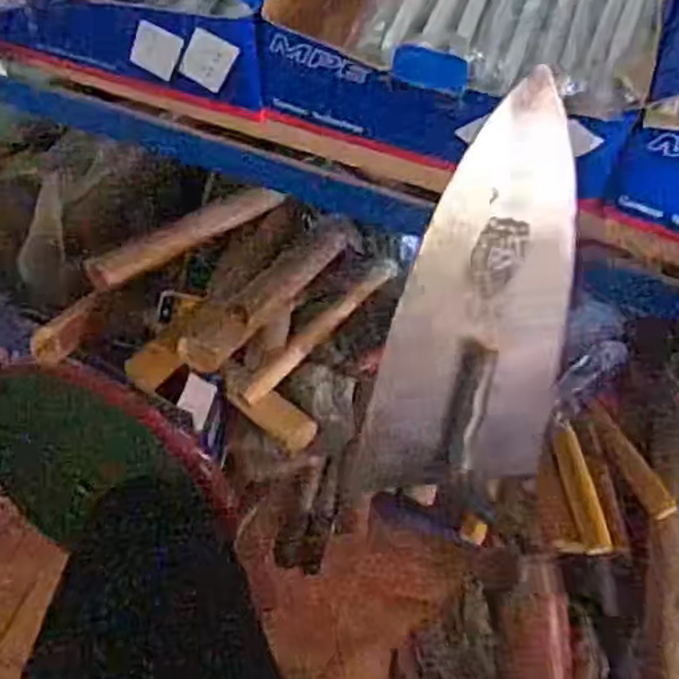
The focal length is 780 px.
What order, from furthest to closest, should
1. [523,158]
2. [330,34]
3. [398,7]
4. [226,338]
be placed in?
[226,338]
[330,34]
[398,7]
[523,158]

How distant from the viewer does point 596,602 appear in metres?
0.89

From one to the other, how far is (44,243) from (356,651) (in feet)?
2.21

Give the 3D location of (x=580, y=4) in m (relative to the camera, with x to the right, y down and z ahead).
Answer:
(0.140, -0.196, 0.451)

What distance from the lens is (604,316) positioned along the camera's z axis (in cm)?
91.2

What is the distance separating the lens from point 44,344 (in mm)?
778

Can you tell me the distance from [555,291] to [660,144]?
0.14 metres

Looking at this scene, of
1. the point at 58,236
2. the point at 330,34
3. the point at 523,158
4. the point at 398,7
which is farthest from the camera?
the point at 58,236

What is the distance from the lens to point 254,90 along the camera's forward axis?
0.48m

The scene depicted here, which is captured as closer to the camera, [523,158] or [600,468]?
[523,158]

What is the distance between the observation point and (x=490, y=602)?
299 millimetres

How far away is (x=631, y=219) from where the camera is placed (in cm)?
45.9

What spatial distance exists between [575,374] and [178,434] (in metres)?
0.44

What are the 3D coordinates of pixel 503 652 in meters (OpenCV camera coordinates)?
(0.056, 0.109, 0.294)

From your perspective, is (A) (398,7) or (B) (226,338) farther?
(B) (226,338)

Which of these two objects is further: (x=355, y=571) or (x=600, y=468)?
(x=600, y=468)

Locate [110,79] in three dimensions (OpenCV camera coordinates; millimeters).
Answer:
(-162, -184, 527)

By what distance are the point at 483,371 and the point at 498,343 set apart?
1.3 cm

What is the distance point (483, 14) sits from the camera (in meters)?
0.45

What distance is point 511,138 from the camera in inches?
11.51

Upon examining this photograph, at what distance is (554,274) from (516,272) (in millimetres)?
20

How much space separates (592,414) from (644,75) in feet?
1.81

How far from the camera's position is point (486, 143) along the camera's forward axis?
286mm
